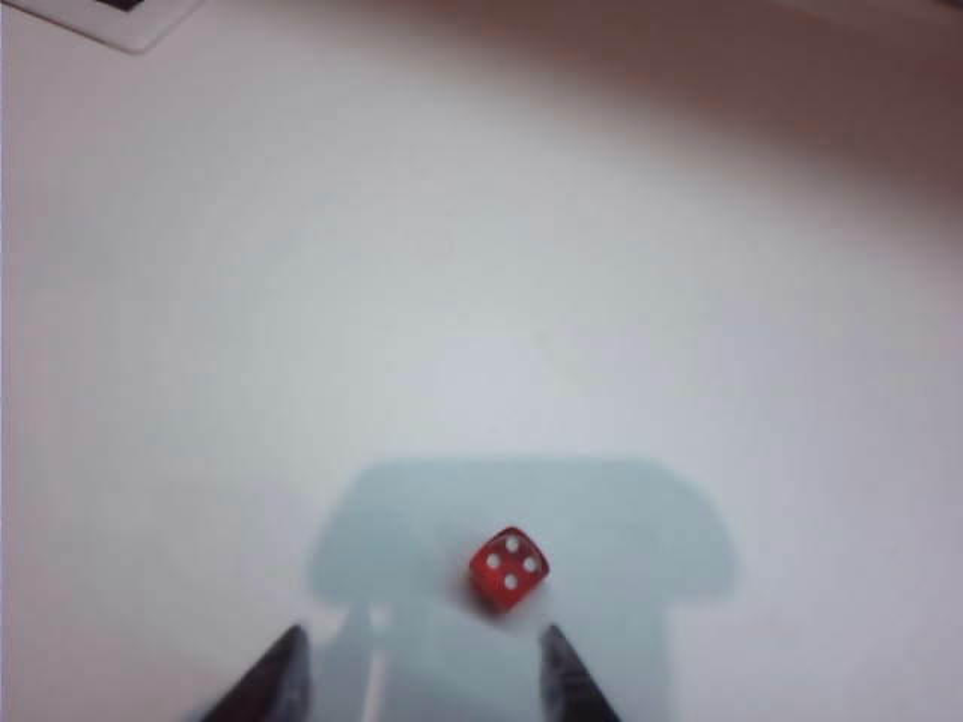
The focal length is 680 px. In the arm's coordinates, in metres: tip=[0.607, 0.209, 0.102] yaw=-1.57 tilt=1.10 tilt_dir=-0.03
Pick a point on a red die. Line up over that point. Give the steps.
Red die: at (509, 564)
Where the gripper would land: (432, 669)
Offset right in the image ~ 0.014 m
Offset up in the image ~ 0.017 m
Image right, in the arm's axes = (cos(yaw), sin(yaw)) = (cos(-1.57), sin(-1.57)) = (0.001, -1.000)
Image up, in the arm's axes = (-sin(yaw), cos(yaw)) = (1.000, 0.001)
Move = offset right * image right + offset up * image up = 0.014 * (0.001, -1.000) + 0.017 * (1.000, 0.001) = (0.017, -0.014) m
Goal = tip + move = (0.607, 0.209) + (0.017, -0.014) = (0.624, 0.195) m
Length of the move = sqrt(0.017**2 + (-0.014)**2) = 0.022 m
Already lined up (within 0.02 m)? 0.022 >= 0.02, so no
